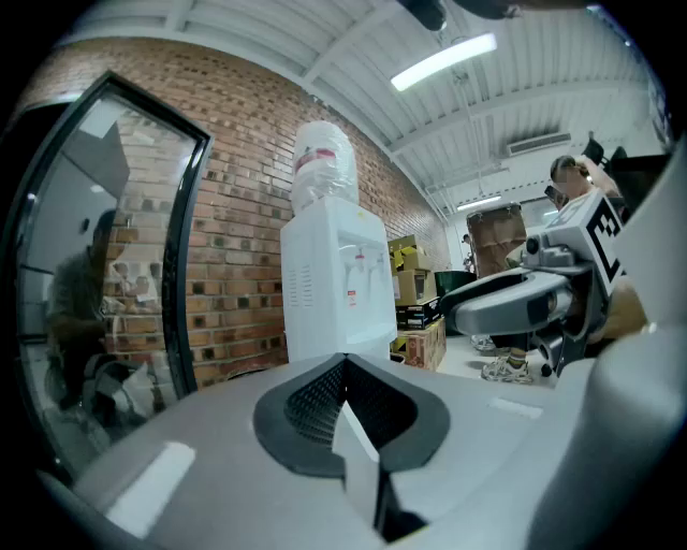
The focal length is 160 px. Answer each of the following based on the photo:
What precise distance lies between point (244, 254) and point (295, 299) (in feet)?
1.068

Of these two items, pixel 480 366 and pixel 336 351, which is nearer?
pixel 336 351

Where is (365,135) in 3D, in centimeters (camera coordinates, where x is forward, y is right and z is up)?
(166.6, 28.0, 174.7)

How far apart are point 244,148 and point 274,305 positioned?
80.6cm

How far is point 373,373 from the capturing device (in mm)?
81

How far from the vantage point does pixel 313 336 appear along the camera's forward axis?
42.0cm

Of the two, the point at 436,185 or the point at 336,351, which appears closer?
the point at 336,351

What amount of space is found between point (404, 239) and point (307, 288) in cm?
83.7

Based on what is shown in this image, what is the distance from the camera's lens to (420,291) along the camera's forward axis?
1020mm

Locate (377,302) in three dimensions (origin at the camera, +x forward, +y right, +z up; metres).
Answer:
(0.533, 0.114, -0.095)

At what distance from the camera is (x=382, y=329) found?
495 mm

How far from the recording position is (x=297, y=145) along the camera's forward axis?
1.872ft

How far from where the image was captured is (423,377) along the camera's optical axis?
0.233 feet

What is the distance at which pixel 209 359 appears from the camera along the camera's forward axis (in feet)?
1.467

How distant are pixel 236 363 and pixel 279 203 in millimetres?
747

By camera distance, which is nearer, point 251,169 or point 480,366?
point 251,169

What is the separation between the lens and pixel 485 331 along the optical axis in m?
0.101

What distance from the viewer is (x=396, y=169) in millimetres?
2204

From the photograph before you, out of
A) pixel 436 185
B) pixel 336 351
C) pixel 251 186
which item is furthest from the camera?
pixel 436 185

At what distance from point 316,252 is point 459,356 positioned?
1325 mm

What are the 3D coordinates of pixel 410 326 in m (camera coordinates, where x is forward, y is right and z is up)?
(0.989, 0.440, -0.340)

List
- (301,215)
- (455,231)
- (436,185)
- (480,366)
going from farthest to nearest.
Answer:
(455,231) > (436,185) > (480,366) > (301,215)

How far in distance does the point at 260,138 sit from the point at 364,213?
2.646 ft
